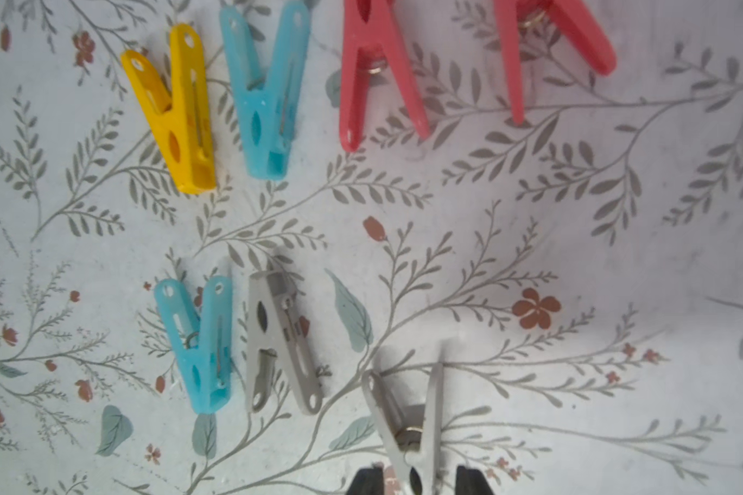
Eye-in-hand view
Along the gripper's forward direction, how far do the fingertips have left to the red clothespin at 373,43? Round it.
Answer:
3 inches
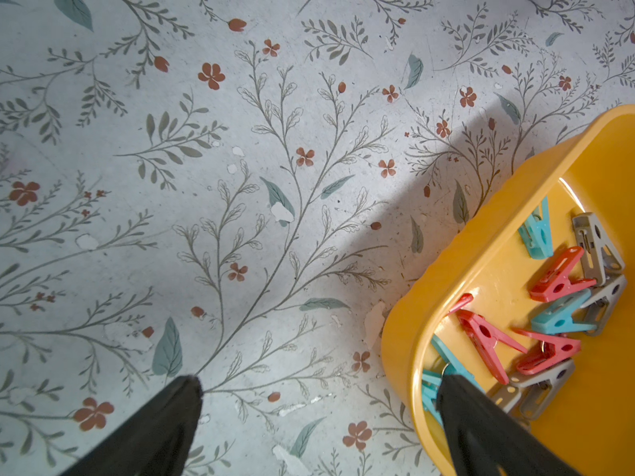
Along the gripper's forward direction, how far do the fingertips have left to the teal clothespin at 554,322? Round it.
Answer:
4 inches
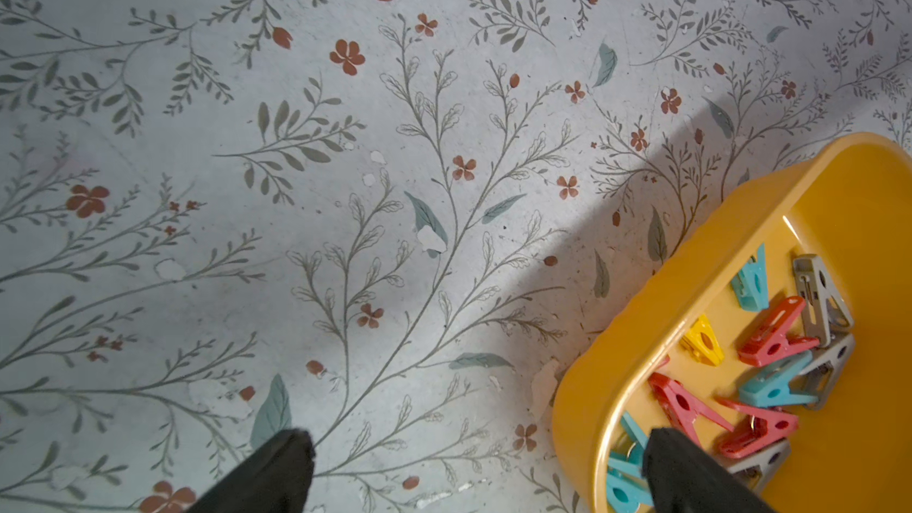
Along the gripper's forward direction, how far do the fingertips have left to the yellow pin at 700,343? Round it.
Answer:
4 inches
